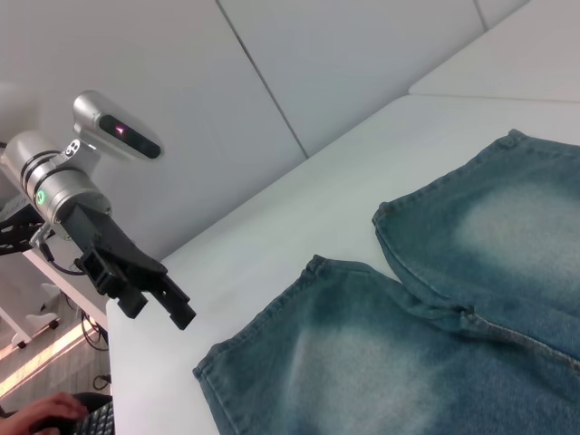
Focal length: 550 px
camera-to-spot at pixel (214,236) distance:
84 cm
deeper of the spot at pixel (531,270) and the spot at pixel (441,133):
the spot at pixel (441,133)
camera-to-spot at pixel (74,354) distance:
261 cm
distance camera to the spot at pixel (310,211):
73 cm
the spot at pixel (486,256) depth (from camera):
46 cm
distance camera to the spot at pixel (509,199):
51 cm
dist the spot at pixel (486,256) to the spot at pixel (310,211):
31 cm
